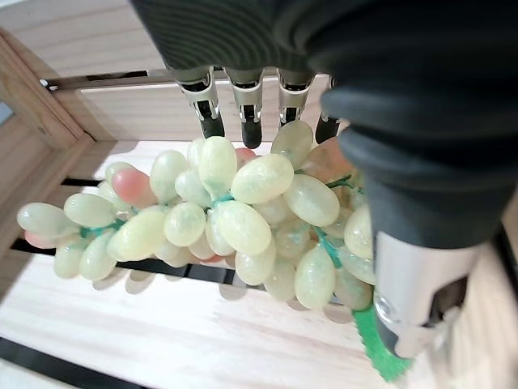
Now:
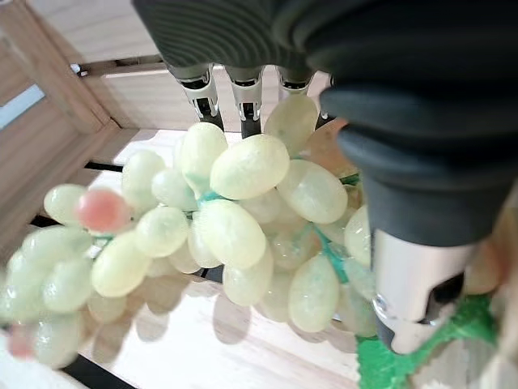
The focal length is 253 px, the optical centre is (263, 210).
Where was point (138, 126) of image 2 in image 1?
[115, 139]
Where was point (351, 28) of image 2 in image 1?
on the gripper
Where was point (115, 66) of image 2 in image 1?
[88, 81]
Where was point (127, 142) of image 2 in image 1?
[105, 155]
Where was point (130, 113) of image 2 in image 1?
[106, 127]
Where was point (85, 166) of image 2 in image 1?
[62, 183]
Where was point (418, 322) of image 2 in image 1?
on the gripper
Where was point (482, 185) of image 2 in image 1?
on the gripper
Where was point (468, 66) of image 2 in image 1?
on the gripper
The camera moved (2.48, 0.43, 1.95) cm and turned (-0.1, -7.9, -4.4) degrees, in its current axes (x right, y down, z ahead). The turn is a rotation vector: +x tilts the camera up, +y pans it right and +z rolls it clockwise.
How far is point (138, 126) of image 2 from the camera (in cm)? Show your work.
In image 1: (115, 139)
Lens distortion: small
Corrected for the turn = (115, 139) rotated by (0.1, 7.9, 4.4) degrees = (164, 134)
Disparity in x = 164 - 138 = 26 px
Pixels from centre = 164 - 263 = -99 px
Depth = (focal length · move right - pixels from centre · move ahead) / disparity = (253 · 2.48 - (-99) · 1.95) / 26 = (627.44 - (-193.05)) / 26 = 820.49 / 26 = 31.6 cm
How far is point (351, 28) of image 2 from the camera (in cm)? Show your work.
In image 1: it moves with the camera, so can't triangulate
Depth by eye ≈ 4.5 cm
